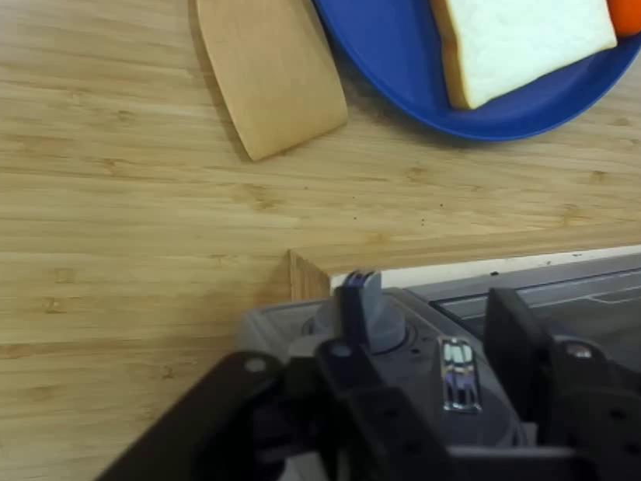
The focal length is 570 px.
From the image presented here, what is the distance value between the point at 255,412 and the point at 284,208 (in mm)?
218

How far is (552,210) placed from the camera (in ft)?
1.254

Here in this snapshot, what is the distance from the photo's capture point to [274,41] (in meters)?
0.290

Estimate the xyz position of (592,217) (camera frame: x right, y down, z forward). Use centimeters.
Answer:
(18.9, -1.6, 39.5)

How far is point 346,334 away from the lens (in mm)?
136

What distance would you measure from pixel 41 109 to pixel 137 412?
0.537ft

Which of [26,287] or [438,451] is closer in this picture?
[438,451]

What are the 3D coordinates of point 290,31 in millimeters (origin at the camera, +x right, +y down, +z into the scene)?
(-15, -106, 292)

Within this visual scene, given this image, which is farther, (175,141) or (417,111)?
(417,111)

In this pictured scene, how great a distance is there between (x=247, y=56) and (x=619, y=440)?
0.248m

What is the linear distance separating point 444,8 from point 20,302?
10.46 inches

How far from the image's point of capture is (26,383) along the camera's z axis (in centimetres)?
29.0

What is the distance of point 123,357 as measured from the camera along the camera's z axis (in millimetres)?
304

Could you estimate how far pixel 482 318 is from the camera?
0.238m

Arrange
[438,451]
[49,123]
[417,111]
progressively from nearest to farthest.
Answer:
1. [438,451]
2. [49,123]
3. [417,111]

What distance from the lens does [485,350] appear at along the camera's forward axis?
175 millimetres

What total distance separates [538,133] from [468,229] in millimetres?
71

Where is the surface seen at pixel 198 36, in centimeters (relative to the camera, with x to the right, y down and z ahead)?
(-6.0, -10.1, 28.6)

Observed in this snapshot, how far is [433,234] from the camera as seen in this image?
35.5 centimetres

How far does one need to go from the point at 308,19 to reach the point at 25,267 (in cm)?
18.7

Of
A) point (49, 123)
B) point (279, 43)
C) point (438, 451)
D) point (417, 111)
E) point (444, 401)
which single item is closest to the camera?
point (438, 451)

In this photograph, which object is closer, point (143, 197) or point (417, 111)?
point (143, 197)

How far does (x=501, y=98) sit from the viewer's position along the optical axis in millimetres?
344
